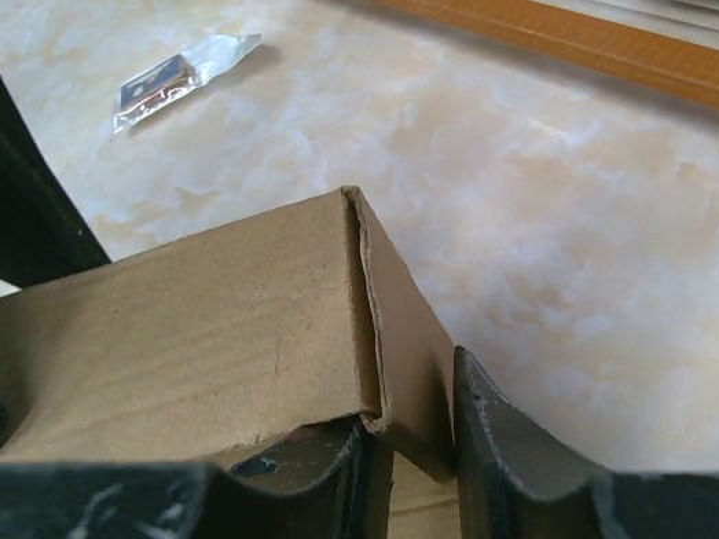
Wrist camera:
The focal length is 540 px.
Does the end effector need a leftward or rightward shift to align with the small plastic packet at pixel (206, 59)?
left

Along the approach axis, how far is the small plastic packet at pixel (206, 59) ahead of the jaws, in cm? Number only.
21.2

